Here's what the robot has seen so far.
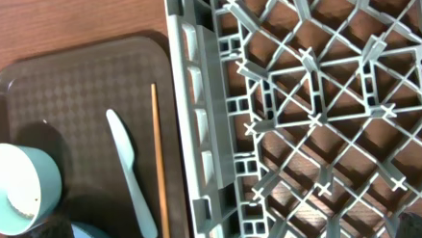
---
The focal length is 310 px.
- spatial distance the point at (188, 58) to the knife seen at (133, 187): 191 millimetres
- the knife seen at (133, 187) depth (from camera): 396 millimetres
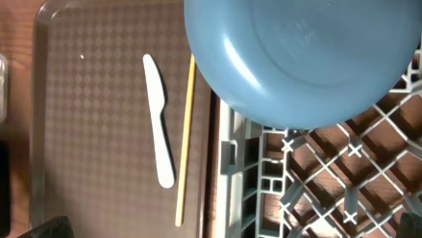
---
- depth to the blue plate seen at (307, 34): 216 millimetres
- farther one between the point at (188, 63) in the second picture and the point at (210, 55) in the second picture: the point at (188, 63) in the second picture
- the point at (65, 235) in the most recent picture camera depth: 89 millimetres
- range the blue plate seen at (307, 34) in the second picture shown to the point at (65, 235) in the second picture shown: 191 millimetres
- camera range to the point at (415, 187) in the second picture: 289 millimetres
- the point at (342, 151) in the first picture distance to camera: 291 millimetres
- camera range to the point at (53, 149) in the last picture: 494 millimetres
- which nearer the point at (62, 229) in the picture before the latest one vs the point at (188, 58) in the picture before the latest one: the point at (62, 229) in the picture before the latest one
